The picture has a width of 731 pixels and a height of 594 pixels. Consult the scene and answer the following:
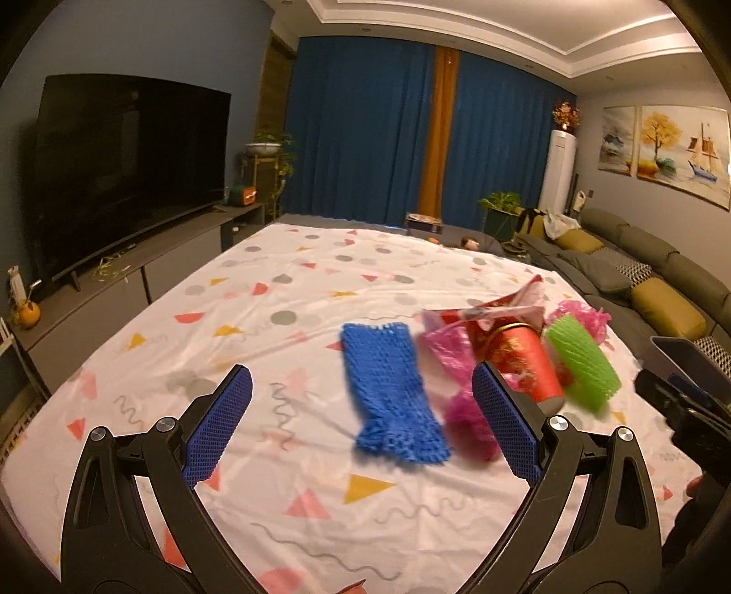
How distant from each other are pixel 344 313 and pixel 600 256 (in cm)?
232.2

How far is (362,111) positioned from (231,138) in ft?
5.149

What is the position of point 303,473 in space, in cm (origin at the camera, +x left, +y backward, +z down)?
(4.0, -15.6, 12.3)

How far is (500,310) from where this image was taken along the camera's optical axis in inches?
9.82

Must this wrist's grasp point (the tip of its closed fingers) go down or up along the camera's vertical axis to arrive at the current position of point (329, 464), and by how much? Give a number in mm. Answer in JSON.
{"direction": "down", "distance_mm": 85}

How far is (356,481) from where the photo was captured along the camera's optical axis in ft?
0.511

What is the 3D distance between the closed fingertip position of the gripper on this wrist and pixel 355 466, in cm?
9.4

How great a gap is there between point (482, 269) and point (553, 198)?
2990 mm

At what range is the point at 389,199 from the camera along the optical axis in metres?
3.100

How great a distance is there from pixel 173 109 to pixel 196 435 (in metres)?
1.698

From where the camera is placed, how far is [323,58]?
7.931ft

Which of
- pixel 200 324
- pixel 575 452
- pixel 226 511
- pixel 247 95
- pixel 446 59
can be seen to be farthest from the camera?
pixel 446 59

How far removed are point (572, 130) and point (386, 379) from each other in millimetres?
3791

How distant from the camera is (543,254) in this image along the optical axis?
1.864 m

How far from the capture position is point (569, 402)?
0.224m

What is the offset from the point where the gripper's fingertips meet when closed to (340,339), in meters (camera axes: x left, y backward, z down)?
(0.024, -0.163, 0.017)

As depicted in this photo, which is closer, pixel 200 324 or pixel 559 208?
pixel 200 324

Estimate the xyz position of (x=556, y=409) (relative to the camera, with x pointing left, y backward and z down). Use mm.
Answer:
(-167, -181, 102)

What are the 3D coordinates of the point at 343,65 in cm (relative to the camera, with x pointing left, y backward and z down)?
(22.4, -244.5, -261.2)

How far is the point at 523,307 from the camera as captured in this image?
246 millimetres

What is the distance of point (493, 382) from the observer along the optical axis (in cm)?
9.0

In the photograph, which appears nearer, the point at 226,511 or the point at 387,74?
the point at 226,511

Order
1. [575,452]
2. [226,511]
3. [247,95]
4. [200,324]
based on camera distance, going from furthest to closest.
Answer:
[247,95]
[200,324]
[226,511]
[575,452]

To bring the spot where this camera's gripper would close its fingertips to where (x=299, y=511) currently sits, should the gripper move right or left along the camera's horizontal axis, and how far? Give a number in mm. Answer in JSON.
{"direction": "left", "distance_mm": 39}

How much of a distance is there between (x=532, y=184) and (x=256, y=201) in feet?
10.120

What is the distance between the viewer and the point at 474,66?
2260 millimetres

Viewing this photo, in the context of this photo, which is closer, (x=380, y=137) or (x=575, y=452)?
(x=575, y=452)
